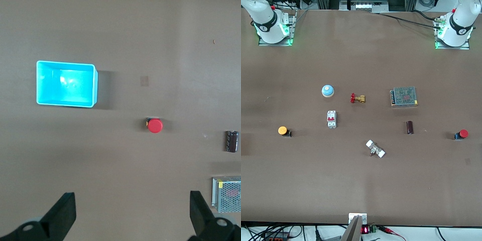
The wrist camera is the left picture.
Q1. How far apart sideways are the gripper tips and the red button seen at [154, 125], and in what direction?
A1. Best guess: 1.3in right.

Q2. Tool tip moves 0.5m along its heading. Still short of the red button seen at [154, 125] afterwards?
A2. No

